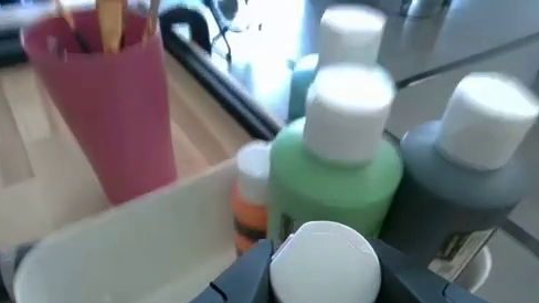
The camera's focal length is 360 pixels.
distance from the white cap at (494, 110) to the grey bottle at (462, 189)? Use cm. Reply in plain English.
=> About 2.8 centimetres apart.
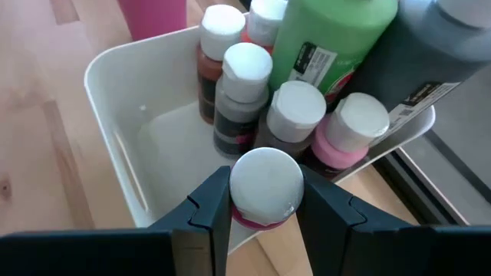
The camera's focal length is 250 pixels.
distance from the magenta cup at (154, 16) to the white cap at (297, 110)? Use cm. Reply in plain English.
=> About 17.6 centimetres apart.
